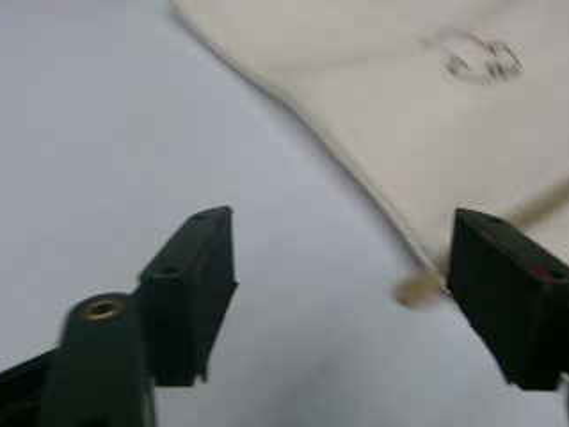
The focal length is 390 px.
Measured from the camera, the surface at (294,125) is twenty-three centimetres away.
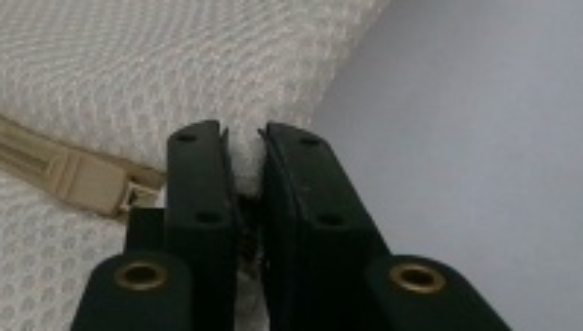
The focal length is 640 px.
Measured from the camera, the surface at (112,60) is fourteen centimetres away.
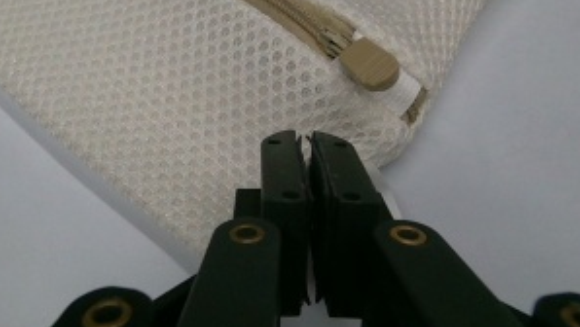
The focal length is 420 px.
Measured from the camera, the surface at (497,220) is twelve centimetres away.
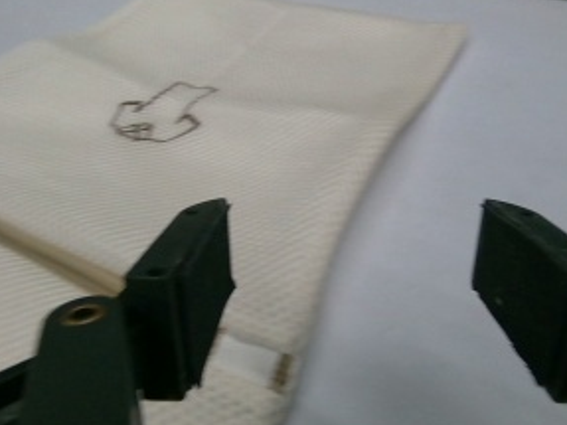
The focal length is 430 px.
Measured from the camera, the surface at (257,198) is twenty-two centimetres away.
